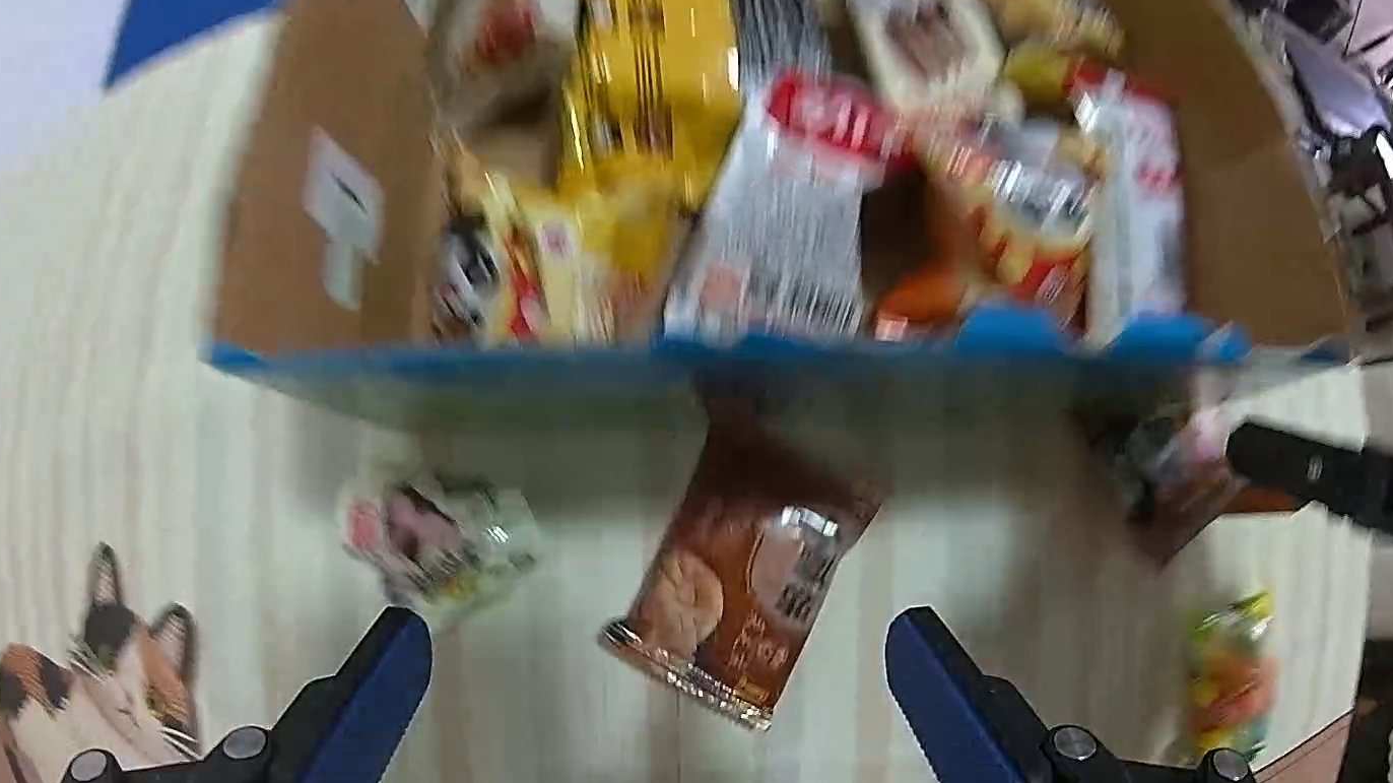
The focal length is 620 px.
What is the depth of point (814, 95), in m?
0.191
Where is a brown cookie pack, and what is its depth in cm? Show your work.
Pixel: (743, 581)
Edges: (678, 691), (804, 457)
Size in pixels = √((804 - 678)² + (691 - 457)²) = 266 px
Physical size ≈ 9.6 cm
Depth = focal length · physical size / size in pixels = 620 · 9.6 / 266 = 22.4 cm
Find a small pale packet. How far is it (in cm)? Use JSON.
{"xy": [437, 540], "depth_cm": 21.7}
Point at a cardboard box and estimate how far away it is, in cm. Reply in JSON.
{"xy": [316, 82], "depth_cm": 14.4}
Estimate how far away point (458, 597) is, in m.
0.217
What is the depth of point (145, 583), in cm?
22.7
